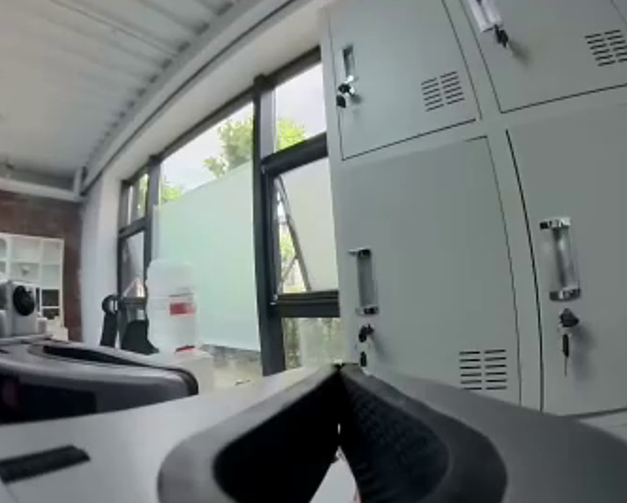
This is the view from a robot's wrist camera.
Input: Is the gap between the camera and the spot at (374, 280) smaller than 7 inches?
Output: No.
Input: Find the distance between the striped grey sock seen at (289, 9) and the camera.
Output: This photo doesn't show any striped grey sock.
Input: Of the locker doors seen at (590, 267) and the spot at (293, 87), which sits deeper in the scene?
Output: The spot at (293, 87).
